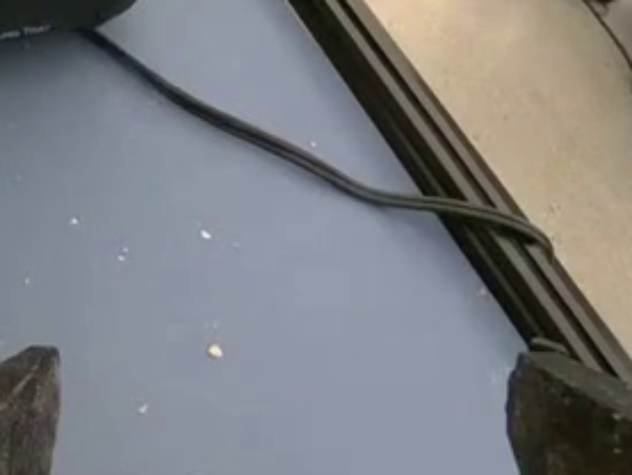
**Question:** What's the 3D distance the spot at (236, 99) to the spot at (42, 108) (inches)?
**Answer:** 3.5 in

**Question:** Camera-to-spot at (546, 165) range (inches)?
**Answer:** 73.0 in

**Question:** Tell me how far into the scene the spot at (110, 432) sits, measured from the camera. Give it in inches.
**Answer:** 8.8 in

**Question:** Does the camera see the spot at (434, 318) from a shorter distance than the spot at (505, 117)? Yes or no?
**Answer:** Yes

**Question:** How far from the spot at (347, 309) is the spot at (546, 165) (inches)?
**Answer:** 65.4 in

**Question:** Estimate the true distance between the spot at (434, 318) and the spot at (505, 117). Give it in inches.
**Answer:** 65.0 in

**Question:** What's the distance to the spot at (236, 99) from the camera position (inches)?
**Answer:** 12.9 in

